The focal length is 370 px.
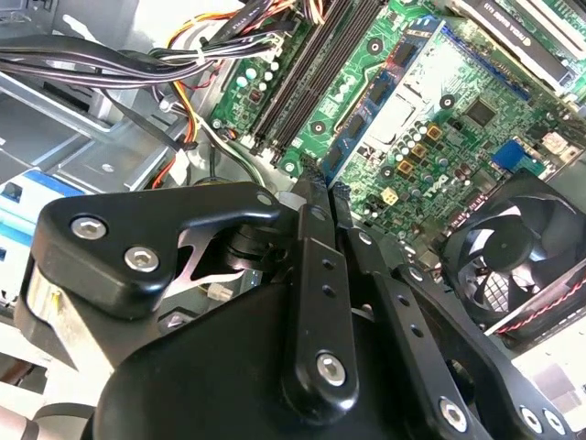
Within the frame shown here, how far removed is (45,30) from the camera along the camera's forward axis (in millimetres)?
273

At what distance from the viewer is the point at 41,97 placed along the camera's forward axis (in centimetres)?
20.7

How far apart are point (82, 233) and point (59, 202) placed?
0.033 ft

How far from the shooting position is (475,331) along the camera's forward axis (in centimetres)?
10.0

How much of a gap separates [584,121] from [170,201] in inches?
10.20

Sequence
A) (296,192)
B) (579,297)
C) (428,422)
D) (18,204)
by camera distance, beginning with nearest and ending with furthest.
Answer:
(428,422) → (296,192) → (18,204) → (579,297)

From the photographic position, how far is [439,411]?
0.06 meters

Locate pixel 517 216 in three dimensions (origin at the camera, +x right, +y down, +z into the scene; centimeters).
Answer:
(15.9, -0.1, 25.2)

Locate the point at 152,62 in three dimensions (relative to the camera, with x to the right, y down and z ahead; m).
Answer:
(-0.082, -0.092, 0.213)

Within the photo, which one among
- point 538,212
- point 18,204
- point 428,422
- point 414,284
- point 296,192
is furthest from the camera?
point 538,212

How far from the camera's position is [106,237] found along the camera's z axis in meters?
0.07

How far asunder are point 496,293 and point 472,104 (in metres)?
0.15

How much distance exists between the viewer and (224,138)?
1.016 feet

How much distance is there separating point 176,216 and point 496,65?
0.25m

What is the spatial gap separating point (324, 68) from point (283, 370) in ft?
0.83

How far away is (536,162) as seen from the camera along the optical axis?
0.29m

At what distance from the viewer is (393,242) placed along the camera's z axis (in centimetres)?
36.8

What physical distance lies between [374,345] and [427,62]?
256mm

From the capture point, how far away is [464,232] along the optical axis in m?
0.29

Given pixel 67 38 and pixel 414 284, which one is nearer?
pixel 414 284

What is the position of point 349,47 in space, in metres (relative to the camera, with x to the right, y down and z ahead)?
(0.043, -0.126, 0.267)

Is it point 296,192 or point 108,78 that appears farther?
point 108,78

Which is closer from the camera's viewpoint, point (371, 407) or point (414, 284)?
point (371, 407)
